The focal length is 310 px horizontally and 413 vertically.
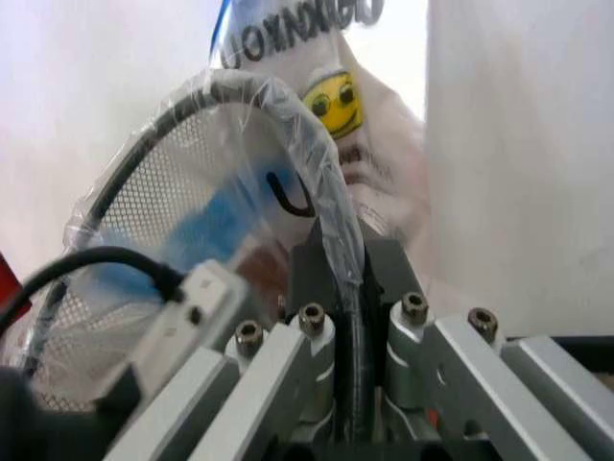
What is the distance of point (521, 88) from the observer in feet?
1.147

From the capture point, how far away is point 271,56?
1.208 feet

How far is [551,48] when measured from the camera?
32.9 cm

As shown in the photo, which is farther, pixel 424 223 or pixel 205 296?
pixel 424 223

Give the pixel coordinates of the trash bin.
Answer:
[183,183]

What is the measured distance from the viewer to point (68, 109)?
50.8 centimetres

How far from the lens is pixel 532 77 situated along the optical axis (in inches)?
13.50

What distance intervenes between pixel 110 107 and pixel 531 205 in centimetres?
61.8

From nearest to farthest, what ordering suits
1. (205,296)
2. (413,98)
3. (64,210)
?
(205,296) → (413,98) → (64,210)

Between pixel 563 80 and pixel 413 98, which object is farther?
pixel 563 80

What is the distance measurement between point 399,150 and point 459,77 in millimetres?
122

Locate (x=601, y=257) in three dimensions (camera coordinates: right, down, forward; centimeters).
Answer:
(38.6, 2.4, 40.0)

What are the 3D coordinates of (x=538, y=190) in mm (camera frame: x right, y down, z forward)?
(295, -40, 387)

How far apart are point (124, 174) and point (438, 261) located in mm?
414

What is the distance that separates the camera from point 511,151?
1.237ft

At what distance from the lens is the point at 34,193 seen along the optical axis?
604 millimetres

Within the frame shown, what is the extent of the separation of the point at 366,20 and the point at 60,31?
17.89 inches

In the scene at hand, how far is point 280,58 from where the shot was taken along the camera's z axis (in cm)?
37.4
